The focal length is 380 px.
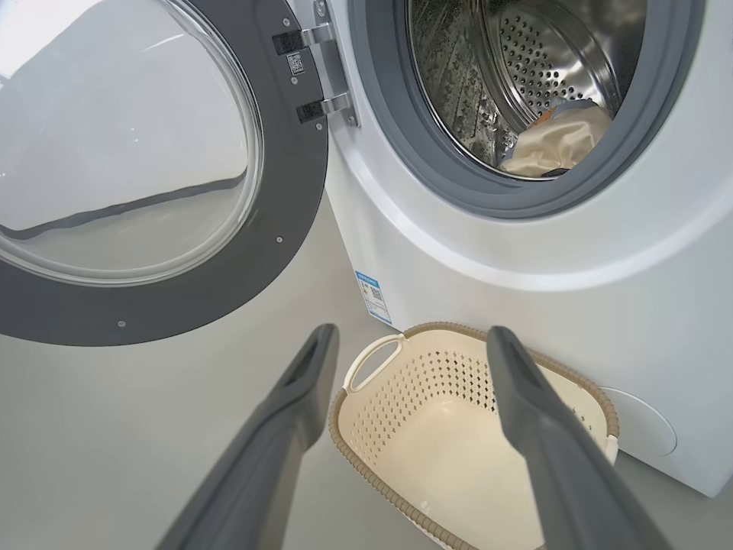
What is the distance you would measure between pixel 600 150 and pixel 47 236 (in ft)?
1.707

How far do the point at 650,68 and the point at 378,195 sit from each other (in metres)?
0.334

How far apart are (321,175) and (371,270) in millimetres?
198

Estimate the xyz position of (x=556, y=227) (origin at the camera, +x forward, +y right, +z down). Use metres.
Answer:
(0.340, 0.180, -0.045)

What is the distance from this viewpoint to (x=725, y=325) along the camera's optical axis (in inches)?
9.83

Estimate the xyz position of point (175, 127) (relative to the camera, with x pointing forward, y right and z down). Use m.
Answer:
(0.404, -0.199, -0.154)

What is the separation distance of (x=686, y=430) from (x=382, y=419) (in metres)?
0.337

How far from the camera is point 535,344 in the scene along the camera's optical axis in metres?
0.418

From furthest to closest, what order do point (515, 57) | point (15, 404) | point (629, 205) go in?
point (15, 404) > point (515, 57) > point (629, 205)

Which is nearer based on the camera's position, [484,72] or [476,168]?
[476,168]

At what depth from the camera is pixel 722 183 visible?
21.7 centimetres

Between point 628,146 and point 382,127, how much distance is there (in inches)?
10.61

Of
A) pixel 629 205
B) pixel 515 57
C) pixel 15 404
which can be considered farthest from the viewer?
pixel 15 404

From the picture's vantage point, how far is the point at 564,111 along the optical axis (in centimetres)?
41.0

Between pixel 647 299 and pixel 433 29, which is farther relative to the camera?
pixel 433 29

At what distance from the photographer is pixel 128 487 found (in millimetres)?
573

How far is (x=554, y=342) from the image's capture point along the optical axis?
39.4cm

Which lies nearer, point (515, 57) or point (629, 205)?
point (629, 205)

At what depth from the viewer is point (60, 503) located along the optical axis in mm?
579

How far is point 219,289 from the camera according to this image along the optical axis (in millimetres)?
507

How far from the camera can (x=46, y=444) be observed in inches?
27.22

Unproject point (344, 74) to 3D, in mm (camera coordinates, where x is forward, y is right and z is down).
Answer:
(443, -26, -238)

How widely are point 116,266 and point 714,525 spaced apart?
0.695 metres
